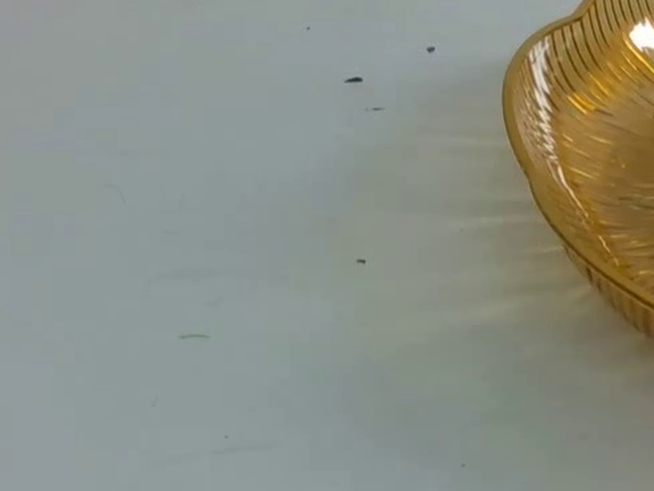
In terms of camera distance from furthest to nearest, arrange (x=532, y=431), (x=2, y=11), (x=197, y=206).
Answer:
(x=2, y=11), (x=197, y=206), (x=532, y=431)

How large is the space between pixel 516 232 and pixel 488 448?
0.296ft

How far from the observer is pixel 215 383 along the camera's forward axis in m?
0.312

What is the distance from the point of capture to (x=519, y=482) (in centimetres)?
28.9

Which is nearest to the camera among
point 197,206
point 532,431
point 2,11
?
point 532,431

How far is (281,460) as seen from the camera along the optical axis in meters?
0.292

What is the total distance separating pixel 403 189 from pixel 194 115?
0.262 ft

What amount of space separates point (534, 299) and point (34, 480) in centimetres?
14.8

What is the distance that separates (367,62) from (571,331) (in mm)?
154

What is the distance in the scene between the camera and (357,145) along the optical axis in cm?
40.3

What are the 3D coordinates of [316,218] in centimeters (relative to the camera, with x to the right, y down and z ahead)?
(-0.3, -0.8, 37.1)

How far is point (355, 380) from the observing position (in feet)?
1.033

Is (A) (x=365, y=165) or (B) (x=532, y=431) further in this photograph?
(A) (x=365, y=165)

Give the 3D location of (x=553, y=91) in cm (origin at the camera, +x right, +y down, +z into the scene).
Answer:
(6.8, -4.6, 37.4)

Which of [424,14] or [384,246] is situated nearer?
[384,246]

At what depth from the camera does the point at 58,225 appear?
1.196ft

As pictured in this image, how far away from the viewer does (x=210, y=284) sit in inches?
13.54

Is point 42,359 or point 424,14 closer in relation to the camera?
point 42,359

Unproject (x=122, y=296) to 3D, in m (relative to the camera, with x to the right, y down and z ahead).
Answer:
(-0.058, 0.014, 0.339)

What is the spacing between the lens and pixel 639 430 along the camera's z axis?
0.303 m

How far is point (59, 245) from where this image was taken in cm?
35.6

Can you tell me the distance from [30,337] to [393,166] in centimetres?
13.3

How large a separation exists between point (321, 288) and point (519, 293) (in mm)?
56
